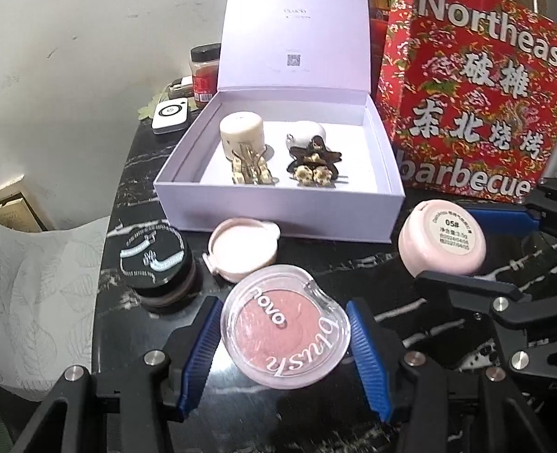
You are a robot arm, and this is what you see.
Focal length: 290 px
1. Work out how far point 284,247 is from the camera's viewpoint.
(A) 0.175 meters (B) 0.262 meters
B
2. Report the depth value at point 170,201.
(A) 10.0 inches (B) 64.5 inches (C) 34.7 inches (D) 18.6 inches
A
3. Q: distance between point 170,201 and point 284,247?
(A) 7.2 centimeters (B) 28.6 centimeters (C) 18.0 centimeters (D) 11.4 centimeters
D
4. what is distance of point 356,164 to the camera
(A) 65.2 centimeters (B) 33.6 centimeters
B
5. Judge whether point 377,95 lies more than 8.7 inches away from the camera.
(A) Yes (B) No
A
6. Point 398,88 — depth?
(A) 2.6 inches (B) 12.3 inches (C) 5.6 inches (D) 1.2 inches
B
